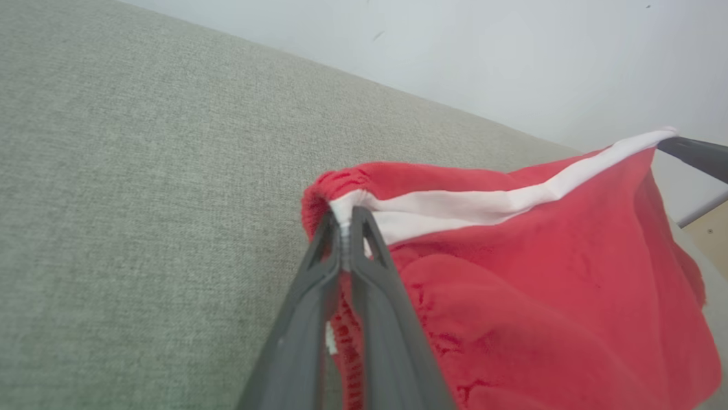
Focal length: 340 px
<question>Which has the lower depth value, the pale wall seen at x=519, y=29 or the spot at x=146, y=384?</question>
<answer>the spot at x=146, y=384</answer>
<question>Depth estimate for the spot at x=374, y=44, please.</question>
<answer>around 469mm</answer>
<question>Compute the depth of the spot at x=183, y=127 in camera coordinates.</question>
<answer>around 165mm</answer>
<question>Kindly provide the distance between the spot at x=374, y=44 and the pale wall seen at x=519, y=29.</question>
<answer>around 219mm</answer>
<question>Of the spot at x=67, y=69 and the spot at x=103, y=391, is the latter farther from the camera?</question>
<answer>nope</answer>
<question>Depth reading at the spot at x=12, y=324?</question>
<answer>around 87mm</answer>
